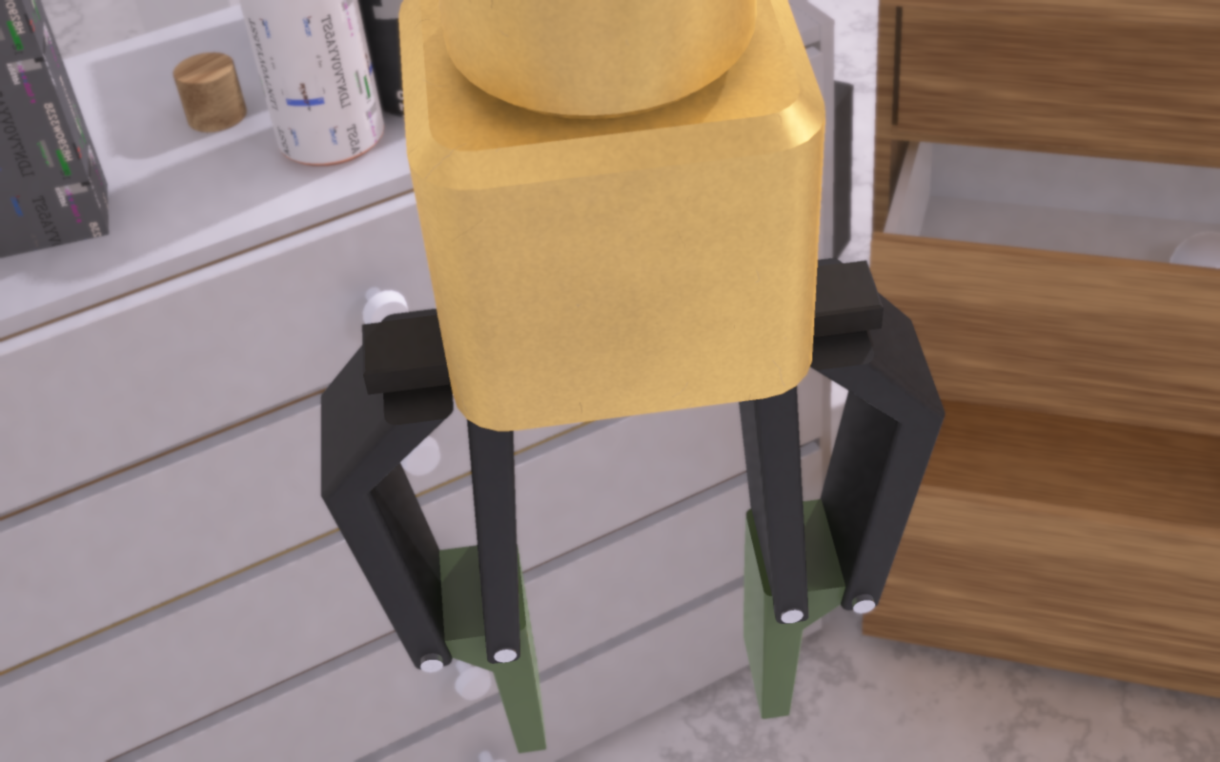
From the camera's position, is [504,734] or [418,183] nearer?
[418,183]

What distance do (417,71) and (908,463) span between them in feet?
0.396

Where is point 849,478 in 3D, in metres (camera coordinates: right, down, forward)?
(0.048, 0.020, 0.315)

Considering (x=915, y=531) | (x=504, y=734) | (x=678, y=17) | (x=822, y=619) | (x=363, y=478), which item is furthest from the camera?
(x=822, y=619)

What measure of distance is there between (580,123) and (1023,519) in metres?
0.949

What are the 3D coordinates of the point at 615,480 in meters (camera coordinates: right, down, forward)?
(0.004, 0.074, 1.167)

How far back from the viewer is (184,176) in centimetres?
95.7

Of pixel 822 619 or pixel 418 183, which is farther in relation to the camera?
pixel 822 619

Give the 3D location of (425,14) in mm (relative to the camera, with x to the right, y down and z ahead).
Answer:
(-28, -55, 237)

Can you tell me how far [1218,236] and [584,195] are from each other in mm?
1082

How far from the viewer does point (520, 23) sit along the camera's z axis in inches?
8.05

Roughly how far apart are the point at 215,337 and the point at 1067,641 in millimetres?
668

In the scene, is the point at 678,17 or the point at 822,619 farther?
the point at 822,619

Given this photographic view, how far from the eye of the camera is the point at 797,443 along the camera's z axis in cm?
28.2

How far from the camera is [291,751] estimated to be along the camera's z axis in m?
1.167

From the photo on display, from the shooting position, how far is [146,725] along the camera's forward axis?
3.540ft

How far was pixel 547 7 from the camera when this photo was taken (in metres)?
0.201

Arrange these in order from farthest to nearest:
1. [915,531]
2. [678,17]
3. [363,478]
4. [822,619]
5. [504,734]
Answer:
[822,619], [504,734], [915,531], [363,478], [678,17]

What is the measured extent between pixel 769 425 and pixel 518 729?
109 mm

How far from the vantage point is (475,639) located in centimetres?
31.9

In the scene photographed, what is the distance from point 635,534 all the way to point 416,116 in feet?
3.299

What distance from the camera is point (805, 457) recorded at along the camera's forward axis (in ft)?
4.141

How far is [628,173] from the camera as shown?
0.706 ft
